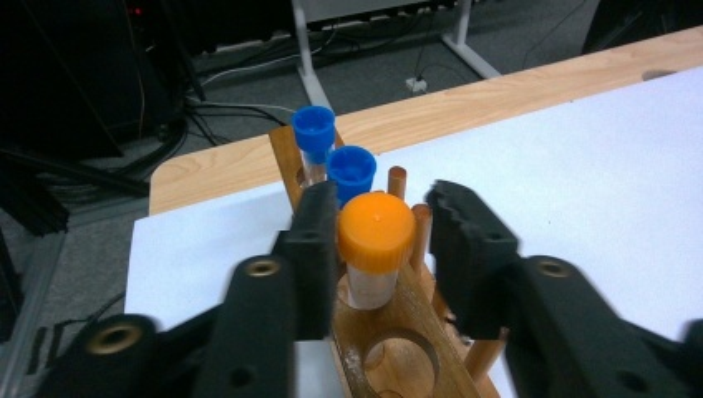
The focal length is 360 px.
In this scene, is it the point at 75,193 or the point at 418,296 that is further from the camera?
the point at 75,193

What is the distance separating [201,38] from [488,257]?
2069 millimetres

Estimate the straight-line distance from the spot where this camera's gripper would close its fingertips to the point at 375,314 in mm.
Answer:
29

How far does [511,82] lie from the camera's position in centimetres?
41.2

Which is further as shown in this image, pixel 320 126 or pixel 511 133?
pixel 511 133

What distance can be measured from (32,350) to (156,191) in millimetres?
877

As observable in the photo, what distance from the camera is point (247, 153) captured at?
0.353m

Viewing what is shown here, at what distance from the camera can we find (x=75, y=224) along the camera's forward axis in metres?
1.123

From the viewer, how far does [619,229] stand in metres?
0.240

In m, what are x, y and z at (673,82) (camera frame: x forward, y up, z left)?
(0.356, 0.117, -0.321)

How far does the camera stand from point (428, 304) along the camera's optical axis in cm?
12.0

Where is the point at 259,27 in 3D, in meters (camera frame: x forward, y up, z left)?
(1.865, 0.895, 0.479)

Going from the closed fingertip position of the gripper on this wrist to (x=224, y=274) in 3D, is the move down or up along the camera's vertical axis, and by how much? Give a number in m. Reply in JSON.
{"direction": "down", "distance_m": 0.042}

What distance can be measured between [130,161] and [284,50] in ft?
3.089

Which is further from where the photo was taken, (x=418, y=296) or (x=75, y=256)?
(x=75, y=256)

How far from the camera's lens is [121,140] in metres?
1.291

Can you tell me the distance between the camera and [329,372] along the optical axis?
182 mm

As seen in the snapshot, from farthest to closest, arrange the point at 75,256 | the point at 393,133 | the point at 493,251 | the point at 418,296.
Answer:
the point at 75,256, the point at 393,133, the point at 418,296, the point at 493,251

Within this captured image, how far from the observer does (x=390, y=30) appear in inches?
76.90

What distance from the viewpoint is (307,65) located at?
61.42 inches

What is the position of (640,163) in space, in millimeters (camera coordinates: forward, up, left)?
(282, 29, -228)

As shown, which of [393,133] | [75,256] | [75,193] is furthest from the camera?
[75,193]

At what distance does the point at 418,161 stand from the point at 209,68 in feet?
5.752

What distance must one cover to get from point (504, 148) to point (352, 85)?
53.56 inches

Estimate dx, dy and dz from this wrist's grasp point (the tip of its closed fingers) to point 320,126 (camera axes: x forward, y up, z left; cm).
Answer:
(2.4, 3.5, 2.1)

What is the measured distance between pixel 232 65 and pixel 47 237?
108.0 cm

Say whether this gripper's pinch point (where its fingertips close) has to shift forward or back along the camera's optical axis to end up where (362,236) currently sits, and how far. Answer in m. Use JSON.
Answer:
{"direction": "back", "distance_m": 0.031}
